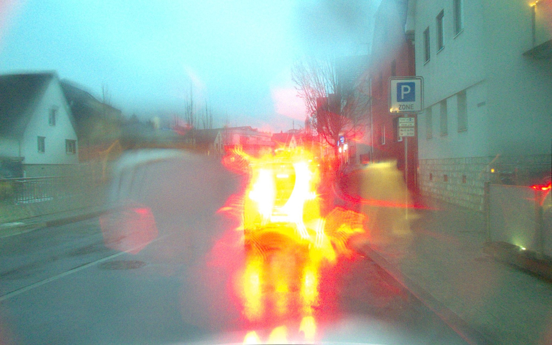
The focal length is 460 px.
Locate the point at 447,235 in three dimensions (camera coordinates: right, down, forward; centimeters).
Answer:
(337, 126, 937)

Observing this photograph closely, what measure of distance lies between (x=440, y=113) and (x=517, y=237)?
35.5 ft

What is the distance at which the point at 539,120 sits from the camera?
1205 cm

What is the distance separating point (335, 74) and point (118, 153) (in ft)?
159

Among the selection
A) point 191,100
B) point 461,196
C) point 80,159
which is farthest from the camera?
point 80,159

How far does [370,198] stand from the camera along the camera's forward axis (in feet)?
43.3

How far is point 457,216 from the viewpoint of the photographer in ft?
39.6

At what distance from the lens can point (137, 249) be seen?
8.58 m

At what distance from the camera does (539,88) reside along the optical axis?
39.5 ft

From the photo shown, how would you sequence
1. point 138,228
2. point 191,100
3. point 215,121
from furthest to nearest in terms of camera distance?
point 215,121, point 191,100, point 138,228

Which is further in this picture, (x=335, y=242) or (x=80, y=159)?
(x=80, y=159)

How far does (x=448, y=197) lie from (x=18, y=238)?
13065 mm

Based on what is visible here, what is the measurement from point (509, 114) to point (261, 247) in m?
7.48

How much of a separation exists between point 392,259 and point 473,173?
7.26 metres

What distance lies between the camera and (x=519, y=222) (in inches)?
256

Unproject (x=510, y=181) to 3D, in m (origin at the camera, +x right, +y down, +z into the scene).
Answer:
(5.88, 0.28, 11.85)

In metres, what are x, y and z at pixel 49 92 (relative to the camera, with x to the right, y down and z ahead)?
(-20.46, -6.48, 41.05)

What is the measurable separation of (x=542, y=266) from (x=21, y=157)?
3969 cm

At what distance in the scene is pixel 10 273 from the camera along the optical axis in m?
6.66

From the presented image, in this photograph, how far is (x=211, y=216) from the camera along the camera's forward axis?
14.1 metres

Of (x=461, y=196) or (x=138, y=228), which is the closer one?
(x=138, y=228)

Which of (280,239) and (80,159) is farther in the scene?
(80,159)

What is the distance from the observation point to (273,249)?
9.46 m
